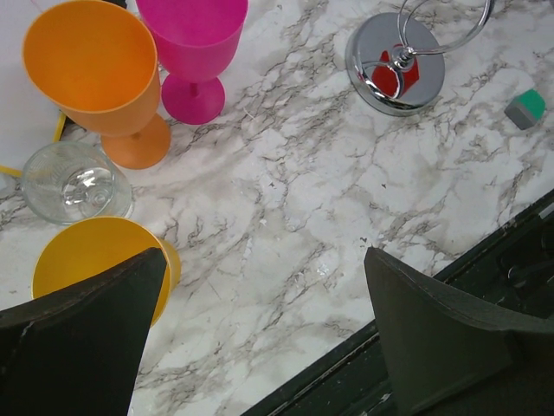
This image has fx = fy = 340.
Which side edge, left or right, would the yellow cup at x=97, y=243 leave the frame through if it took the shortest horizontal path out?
left
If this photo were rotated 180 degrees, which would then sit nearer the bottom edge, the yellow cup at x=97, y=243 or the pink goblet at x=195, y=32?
the pink goblet
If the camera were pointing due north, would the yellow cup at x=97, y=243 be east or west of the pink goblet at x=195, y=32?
west
